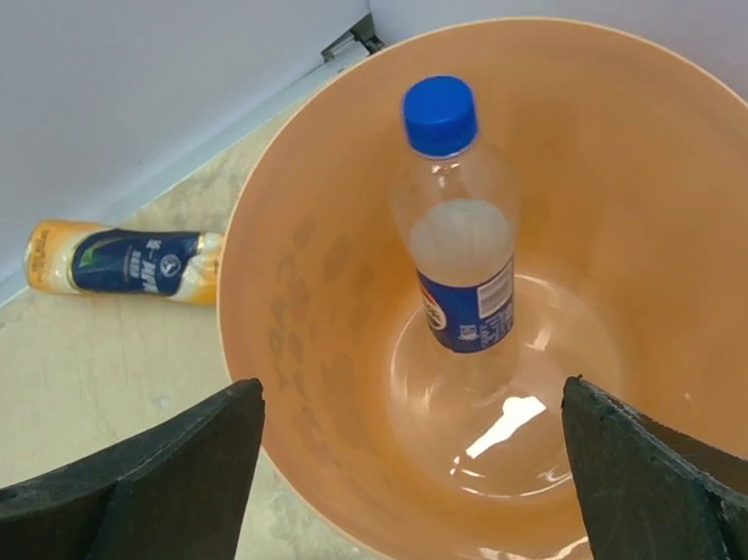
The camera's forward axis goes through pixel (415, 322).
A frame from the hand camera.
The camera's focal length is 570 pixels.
Question: Using a camera-centered coordinate system with x right, y down, z forward, where is the blue-capped bottle, in inches?
Answer: (0.7, -1.2, 9.2)

